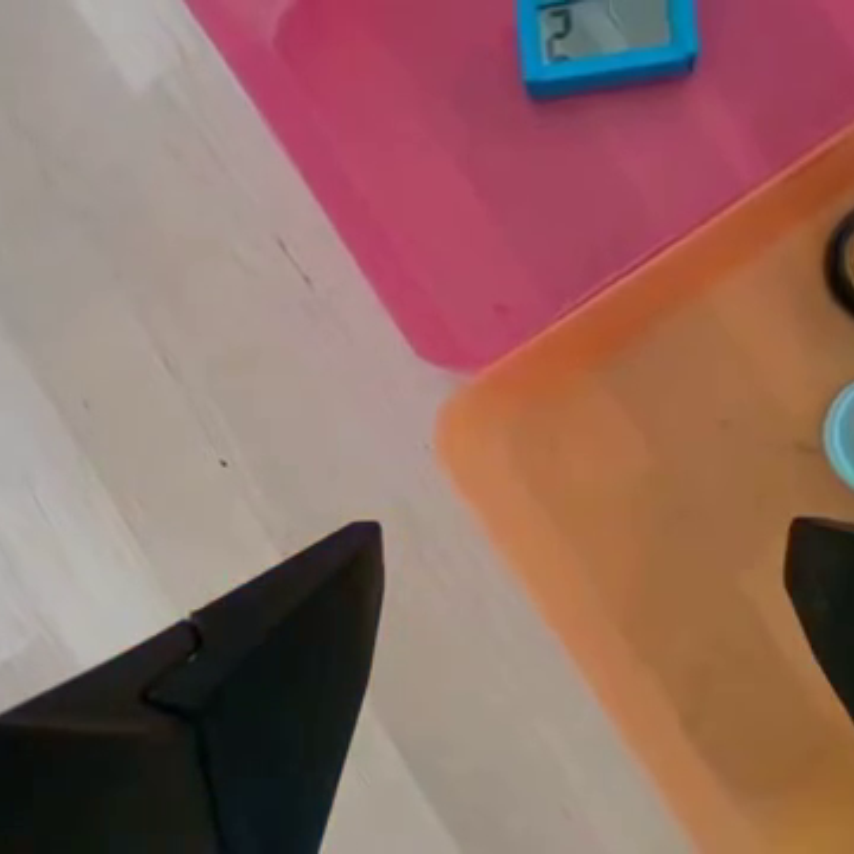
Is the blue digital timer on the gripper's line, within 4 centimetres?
no
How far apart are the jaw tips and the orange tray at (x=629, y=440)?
17.8 centimetres
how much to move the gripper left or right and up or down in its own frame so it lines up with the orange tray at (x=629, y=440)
2.8 centimetres to the right; 4.9 centimetres down
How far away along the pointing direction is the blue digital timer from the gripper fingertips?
21.1 centimetres
